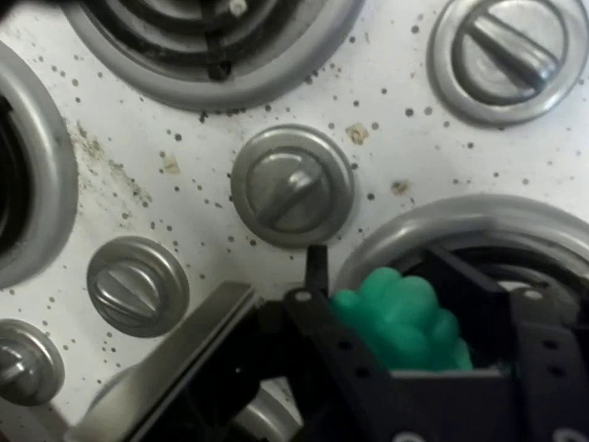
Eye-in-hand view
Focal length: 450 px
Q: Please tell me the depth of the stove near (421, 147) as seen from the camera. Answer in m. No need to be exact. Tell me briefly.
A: The stove near (421, 147) sits 0.18 m from the camera.
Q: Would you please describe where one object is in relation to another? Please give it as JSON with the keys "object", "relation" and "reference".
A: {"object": "round metal knob", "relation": "on", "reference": "white speckled stove top"}
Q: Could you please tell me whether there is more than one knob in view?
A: Yes, there is more than one knob in view.
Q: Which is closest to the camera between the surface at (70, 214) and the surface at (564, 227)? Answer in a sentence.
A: Comparing the surface at (70, 214) with the surface at (564, 227), the nearer to the camera is the surface at (564, 227).
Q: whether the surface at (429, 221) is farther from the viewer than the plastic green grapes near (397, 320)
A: Yes.
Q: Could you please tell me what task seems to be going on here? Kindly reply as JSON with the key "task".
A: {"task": "handling a green bumpy object with a gripper over a stove"}
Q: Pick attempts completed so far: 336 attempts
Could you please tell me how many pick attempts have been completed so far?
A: So far, 336 pick attempts have been completed.
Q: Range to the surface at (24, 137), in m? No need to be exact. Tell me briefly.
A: The surface at (24, 137) is at a depth of 0.22 m.
